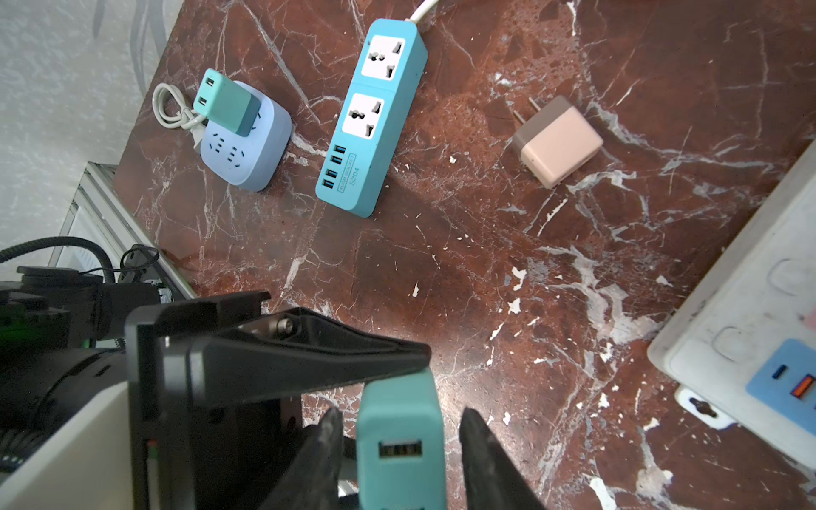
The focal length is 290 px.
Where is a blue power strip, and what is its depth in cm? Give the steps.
Position in the image: (389, 69)
Edges: (343, 105), (403, 125)
Apparent span = sqrt((403 - 343)^2 + (125 - 105)^2) = 63 px
Physical span ≈ 5.7 cm
Depth = focal length * physical span / apparent span = 290 * 5.7 / 63 = 26.2 cm
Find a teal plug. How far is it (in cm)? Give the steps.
Position in the image: (225, 103)
Edges: (216, 122), (237, 84)
Apparent span = sqrt((237 - 216)^2 + (122 - 84)^2) = 43 px
Physical span ≈ 4.0 cm
Depth = focal length * physical span / apparent span = 290 * 4.0 / 43 = 27.0 cm
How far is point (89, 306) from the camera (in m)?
0.293
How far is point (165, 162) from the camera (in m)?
0.417
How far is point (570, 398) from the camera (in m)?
0.211
